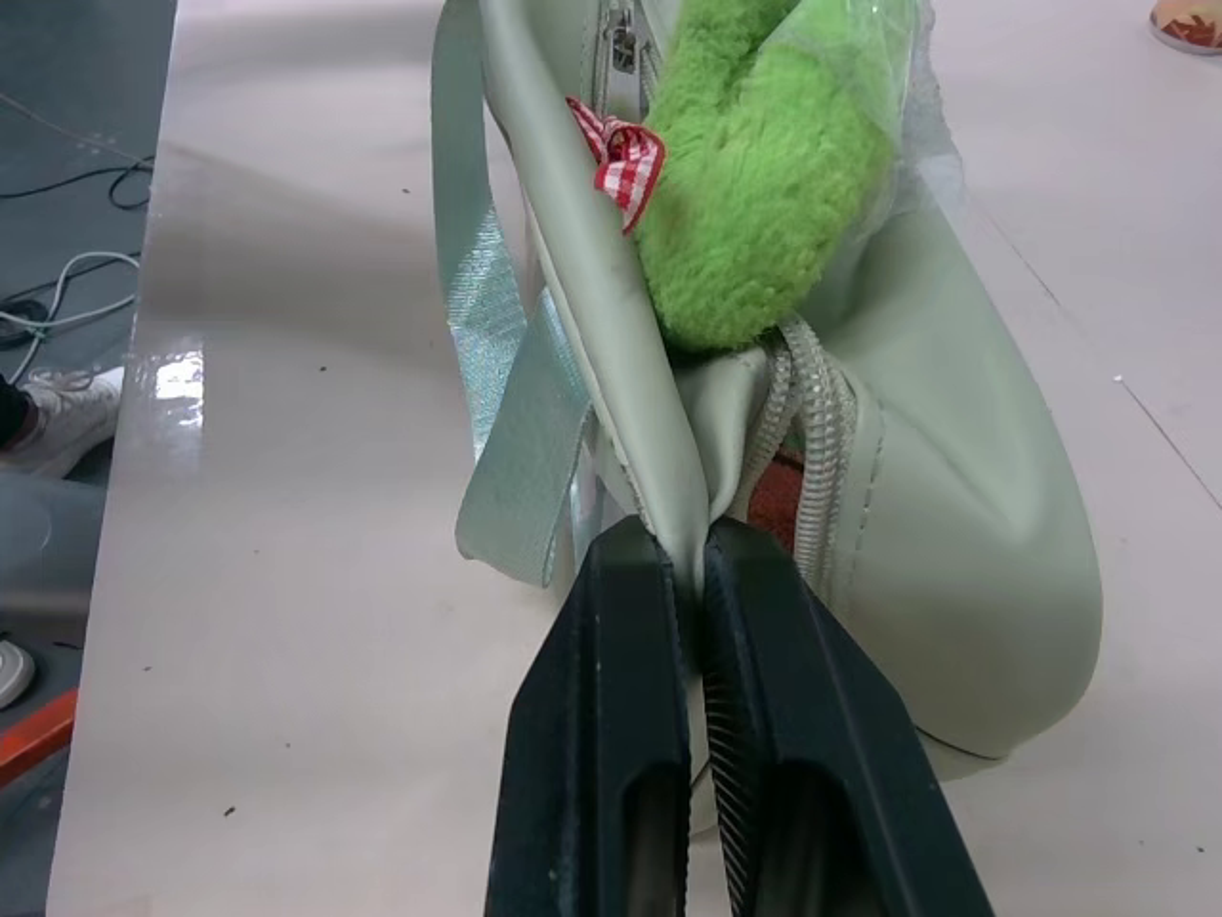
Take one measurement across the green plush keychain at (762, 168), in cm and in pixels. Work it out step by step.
Actual size ≈ 2.9 cm
Edges: (667, 155), (885, 187)
Size in the image = sqrt((885 - 667)^2 + (187 - 155)^2) = 220 px
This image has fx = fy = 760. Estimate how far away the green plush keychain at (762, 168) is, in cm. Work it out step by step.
Distance = focal length * actual size / size in the image = 760 * 2.9 / 220 = 10.0 cm
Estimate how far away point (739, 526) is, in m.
0.087
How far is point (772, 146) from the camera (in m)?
0.097
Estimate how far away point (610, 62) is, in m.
0.124
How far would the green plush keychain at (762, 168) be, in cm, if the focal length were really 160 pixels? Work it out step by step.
Distance = focal length * actual size / size in the image = 160 * 2.9 / 220 = 2.1 cm
